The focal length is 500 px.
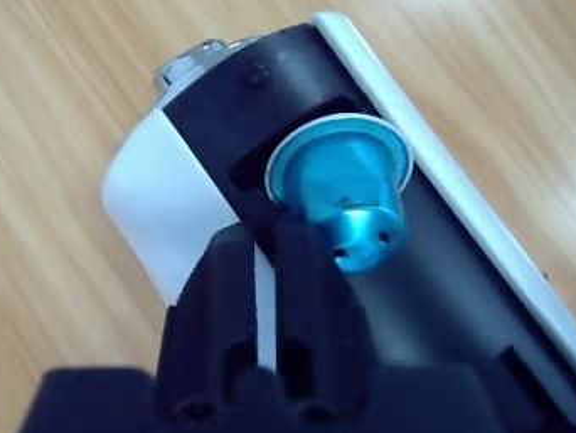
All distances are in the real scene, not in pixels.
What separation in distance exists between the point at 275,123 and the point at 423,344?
6.9 cm

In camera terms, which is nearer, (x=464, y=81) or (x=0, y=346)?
(x=0, y=346)

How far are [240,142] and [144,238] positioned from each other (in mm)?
41

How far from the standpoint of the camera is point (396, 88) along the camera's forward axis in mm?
152

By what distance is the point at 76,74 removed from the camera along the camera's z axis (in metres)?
0.353

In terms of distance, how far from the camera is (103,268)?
32.4 centimetres

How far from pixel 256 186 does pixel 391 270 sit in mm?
41

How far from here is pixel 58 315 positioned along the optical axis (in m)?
0.312

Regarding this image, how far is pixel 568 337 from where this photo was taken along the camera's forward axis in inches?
5.44

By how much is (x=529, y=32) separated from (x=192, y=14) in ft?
0.889

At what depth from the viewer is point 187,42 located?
374 mm

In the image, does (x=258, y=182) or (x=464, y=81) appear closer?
(x=258, y=182)

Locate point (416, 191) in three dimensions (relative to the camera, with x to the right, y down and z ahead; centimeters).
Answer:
(3.5, -0.7, 14.1)

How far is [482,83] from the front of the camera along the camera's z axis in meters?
0.410

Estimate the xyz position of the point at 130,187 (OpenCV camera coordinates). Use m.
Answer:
(-0.044, -0.008, 0.138)

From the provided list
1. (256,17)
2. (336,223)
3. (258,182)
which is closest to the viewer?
(336,223)

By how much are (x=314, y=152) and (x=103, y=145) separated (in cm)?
26.1

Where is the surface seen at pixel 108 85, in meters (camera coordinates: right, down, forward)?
(-0.128, -0.093, 0.356)

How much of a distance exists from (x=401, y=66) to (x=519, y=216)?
0.145 metres

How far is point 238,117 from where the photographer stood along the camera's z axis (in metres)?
0.131

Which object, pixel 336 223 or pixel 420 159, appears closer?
pixel 336 223

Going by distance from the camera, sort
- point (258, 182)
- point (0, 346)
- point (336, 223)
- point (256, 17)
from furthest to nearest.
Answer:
point (256, 17) → point (0, 346) → point (258, 182) → point (336, 223)

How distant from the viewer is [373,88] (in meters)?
0.145
